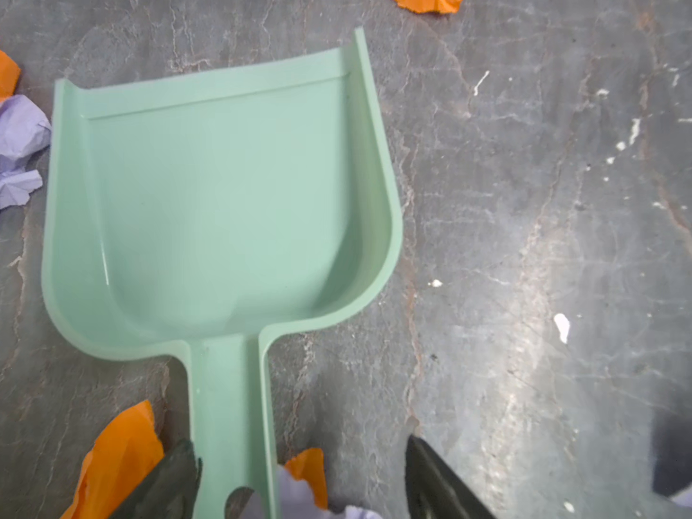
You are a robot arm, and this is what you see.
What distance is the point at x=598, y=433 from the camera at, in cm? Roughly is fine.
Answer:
14 centimeters
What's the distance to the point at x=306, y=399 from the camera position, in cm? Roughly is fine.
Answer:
13 centimeters
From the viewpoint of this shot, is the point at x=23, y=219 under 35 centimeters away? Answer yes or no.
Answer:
yes
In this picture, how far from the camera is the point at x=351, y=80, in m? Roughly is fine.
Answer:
0.16 meters
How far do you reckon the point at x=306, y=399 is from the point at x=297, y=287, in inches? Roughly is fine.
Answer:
2 inches
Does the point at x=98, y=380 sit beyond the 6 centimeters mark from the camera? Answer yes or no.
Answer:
yes
